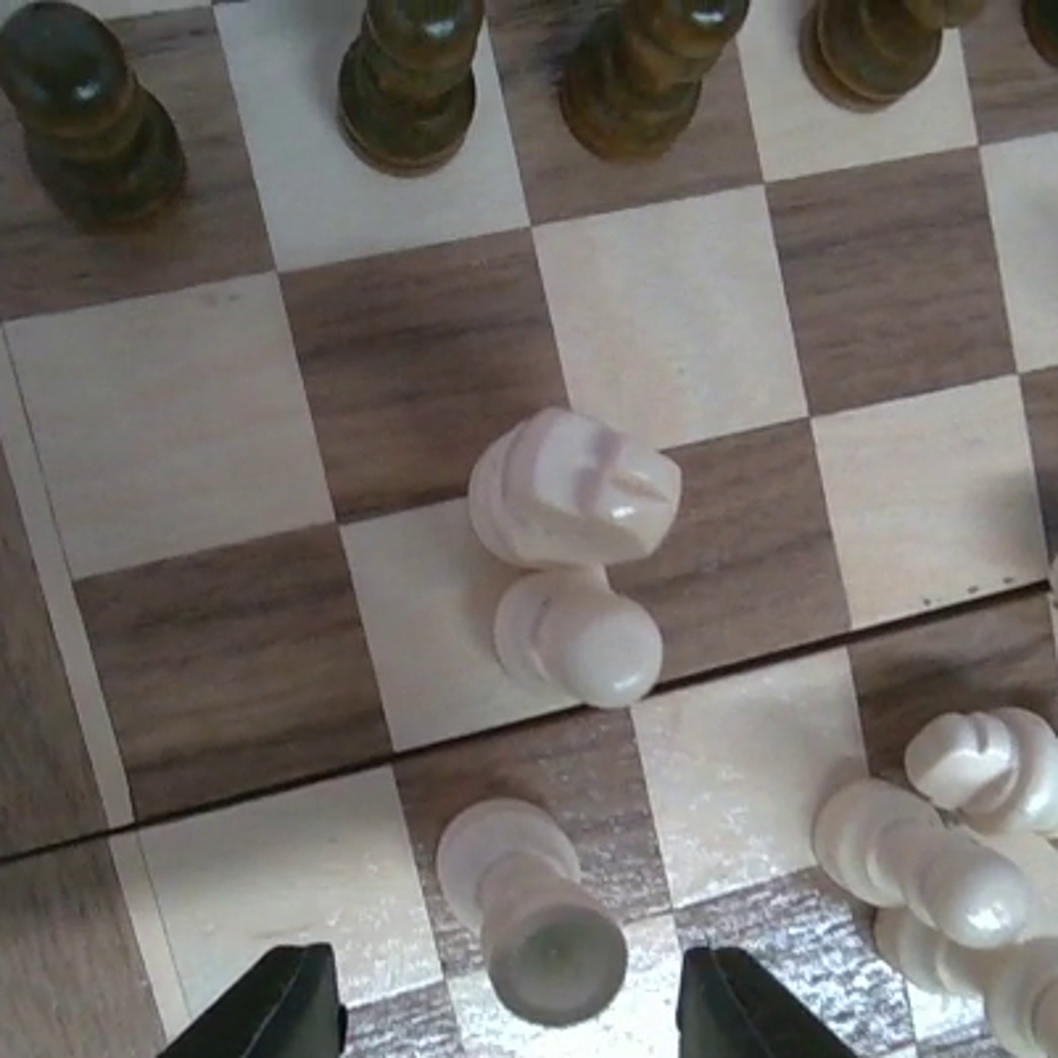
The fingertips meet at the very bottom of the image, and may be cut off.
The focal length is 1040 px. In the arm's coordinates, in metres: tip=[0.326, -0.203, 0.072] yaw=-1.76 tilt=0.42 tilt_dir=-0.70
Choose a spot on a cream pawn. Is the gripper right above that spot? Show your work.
Cream pawn: pixel (529, 911)
Spot straight below the gripper: (506, 998)
Error right in the picture ≈ 0.003 m
Error up in the picture ≈ 0.008 m
Picture right, in the arm's axes = (cos(yaw), sin(yaw)) = (cos(-1.76), sin(-1.76)) = (-0.188, -0.982)
Picture up, in the arm's axes = (-sin(yaw), cos(yaw)) = (0.982, -0.188)
Move = error right × picture right + error up × picture up = 0.003 × (-0.188, -0.982) + 0.008 × (0.982, -0.188) = (0.007, -0.004) m
New position = tip + move = (0.326, -0.203) + (0.007, -0.004) = (0.333, -0.207) m
Length of the move = √(0.007² + (-0.004)²) = 0.008 m
Lined up (within 0.02 m)? 0.008 < 0.02, so yes
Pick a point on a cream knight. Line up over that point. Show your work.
Cream knight: pixel (571, 489)
Spot straight below the gripper: (506, 998)
Error right in the picture ≈ 0.004 m
Error up in the picture ≈ 0.048 m
Picture right, in the arm's axes = (cos(yaw), sin(yaw)) = (cos(-1.76), sin(-1.76)) = (-0.188, -0.982)
Picture up, in the arm's axes = (-sin(yaw), cos(yaw)) = (0.982, -0.188)
Move = error right × picture right + error up × picture up = 0.004 × (-0.188, -0.982) + 0.048 × (0.982, -0.188) = (0.046, -0.013) m
New position = tip + move = (0.326, -0.203) + (0.046, -0.013) = (0.372, -0.216) m
Length of the move = √(0.046² + (-0.013)²) = 0.048 m
Lined up to begin with (within 0.02 m)? 0.048 ≥ 0.02, so no
